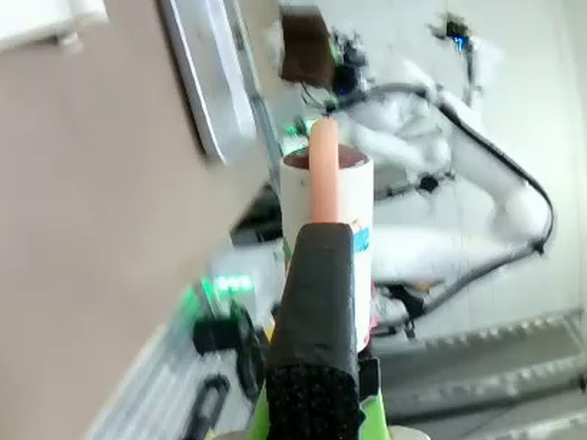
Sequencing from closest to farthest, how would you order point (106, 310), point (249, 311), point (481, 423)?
point (106, 310) < point (249, 311) < point (481, 423)

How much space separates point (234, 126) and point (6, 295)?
0.711m

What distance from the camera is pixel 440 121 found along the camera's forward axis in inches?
44.04

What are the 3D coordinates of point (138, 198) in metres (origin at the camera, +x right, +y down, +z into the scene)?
(-0.181, -0.026, 0.588)

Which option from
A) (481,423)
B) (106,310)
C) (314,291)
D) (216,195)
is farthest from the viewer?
(481,423)

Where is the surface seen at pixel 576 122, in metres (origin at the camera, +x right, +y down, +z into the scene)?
(2.204, -0.765, 3.588)

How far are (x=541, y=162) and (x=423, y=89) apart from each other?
3.152 m

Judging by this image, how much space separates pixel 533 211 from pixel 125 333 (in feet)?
2.757

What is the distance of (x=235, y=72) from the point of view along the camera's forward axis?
106.0 centimetres

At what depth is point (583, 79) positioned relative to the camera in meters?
3.278

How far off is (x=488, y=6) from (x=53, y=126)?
12.343 ft

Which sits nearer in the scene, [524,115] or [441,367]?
[524,115]

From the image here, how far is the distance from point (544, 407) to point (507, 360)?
70.9 cm

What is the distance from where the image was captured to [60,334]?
402mm

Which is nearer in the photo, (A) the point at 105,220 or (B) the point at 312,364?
(B) the point at 312,364

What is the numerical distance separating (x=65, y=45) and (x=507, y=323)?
4.526 m

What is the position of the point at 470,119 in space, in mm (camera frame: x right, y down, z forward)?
(385, -218, 1072)

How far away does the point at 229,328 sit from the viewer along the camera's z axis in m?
0.995

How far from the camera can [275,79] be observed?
99.97 inches

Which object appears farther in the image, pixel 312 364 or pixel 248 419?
pixel 248 419

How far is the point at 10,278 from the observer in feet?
1.162

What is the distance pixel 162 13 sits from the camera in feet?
2.468

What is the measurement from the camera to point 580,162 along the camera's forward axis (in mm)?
3682
